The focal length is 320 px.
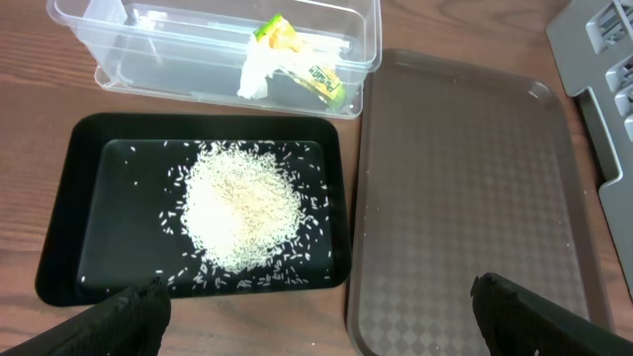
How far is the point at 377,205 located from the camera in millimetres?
375

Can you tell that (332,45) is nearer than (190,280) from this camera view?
No

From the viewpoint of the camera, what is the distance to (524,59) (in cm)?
51.3

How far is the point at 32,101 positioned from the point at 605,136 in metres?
0.726

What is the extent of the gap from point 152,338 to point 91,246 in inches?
11.06

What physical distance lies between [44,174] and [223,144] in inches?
7.28

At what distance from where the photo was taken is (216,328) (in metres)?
0.305

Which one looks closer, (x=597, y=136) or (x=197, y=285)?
(x=197, y=285)

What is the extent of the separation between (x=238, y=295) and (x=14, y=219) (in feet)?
0.764

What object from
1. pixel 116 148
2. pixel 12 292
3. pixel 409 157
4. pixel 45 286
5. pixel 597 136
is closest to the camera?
pixel 45 286

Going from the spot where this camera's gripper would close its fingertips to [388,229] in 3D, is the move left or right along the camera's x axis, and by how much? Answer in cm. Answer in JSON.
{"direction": "right", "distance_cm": 8.0}

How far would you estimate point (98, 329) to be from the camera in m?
0.068

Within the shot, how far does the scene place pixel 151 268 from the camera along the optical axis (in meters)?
0.312

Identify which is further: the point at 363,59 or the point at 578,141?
the point at 578,141

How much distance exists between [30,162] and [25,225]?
7.0 cm

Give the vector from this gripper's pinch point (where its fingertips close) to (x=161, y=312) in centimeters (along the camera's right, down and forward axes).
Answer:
(-4.7, 0.8, 0.3)

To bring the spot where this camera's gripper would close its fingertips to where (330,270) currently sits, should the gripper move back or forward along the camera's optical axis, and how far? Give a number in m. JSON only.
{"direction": "forward", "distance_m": 0.244}

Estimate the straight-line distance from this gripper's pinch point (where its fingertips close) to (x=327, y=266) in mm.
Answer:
252

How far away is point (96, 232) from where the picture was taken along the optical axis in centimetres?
31.7

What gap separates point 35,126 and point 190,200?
19.5cm

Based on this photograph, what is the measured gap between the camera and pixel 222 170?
1.180 ft

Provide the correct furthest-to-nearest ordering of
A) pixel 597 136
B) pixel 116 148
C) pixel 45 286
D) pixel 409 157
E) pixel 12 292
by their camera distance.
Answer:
1. pixel 597 136
2. pixel 409 157
3. pixel 116 148
4. pixel 12 292
5. pixel 45 286

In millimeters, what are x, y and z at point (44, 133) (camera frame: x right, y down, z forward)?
(-303, -49, 350)

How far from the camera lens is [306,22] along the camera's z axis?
0.421 meters

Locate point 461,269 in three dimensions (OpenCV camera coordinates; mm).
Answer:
(161, 103, 362)

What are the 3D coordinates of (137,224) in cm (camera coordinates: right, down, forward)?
(-18.5, 4.7, 32.5)

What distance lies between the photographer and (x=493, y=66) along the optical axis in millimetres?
495
